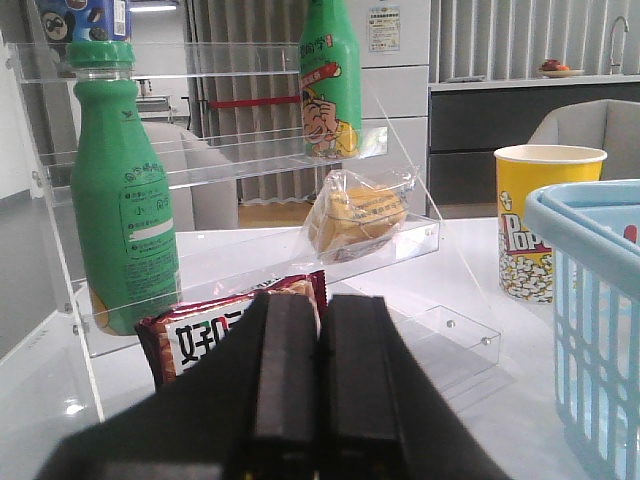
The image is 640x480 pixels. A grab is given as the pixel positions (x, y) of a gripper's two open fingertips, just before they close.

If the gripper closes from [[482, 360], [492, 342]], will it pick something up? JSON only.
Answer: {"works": true}

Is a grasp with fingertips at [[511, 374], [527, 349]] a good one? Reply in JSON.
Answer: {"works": false, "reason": "misses"}

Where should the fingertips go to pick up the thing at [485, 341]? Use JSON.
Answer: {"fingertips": [[453, 346], [523, 359]]}

